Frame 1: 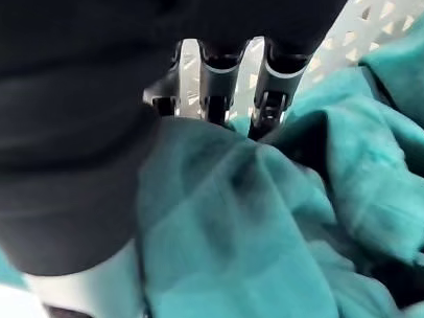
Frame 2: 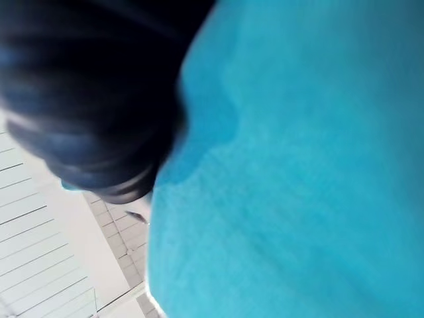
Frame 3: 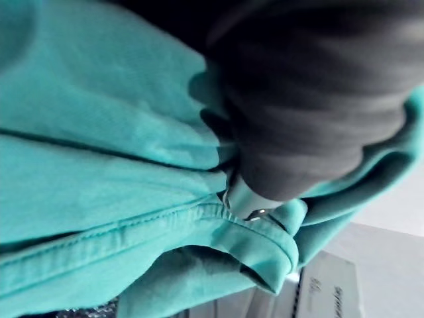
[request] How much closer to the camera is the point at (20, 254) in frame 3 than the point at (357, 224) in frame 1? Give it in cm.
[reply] 4.2 centimetres
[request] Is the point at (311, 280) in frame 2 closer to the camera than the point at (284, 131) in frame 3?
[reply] yes
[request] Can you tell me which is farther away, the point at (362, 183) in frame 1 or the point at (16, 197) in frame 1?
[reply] the point at (362, 183) in frame 1
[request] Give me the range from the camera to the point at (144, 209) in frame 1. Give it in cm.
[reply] about 7.7 centimetres
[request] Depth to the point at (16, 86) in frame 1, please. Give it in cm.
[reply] about 4.1 centimetres
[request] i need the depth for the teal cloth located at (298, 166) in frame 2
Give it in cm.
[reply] about 5.3 centimetres
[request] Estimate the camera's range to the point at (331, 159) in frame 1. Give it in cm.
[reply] about 10.6 centimetres
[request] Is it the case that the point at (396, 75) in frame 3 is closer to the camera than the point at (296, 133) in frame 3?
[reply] yes
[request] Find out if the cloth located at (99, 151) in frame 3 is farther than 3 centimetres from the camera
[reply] yes
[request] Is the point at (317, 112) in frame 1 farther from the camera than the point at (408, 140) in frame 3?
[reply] yes
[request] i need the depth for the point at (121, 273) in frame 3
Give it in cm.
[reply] about 7.4 centimetres
